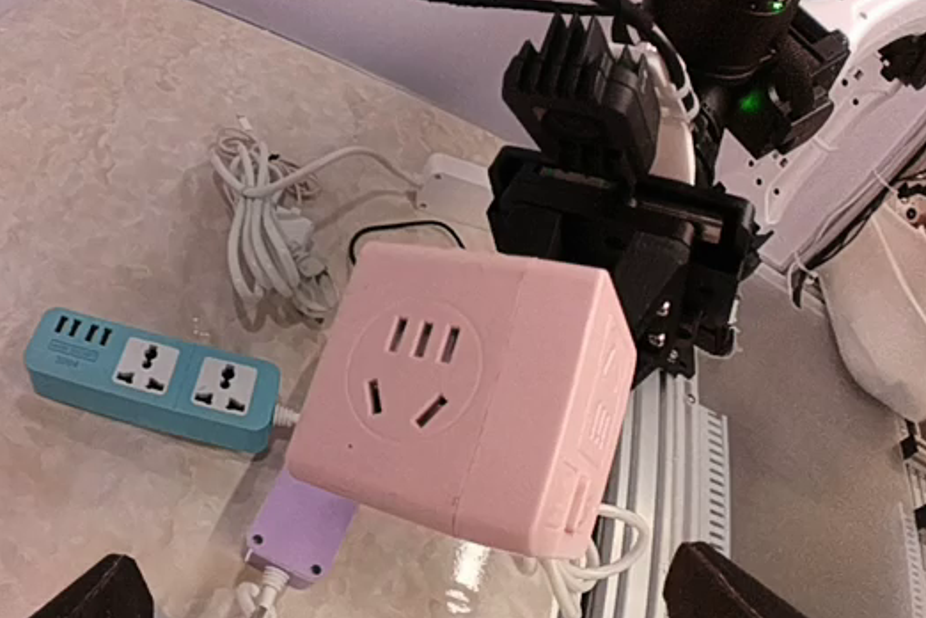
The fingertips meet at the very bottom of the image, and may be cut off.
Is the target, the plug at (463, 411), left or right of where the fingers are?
right
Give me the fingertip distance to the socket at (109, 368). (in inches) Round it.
12 in
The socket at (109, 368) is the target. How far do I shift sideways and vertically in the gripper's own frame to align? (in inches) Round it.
7 in left, 4 in down
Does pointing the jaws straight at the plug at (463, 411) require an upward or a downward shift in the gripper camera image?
up
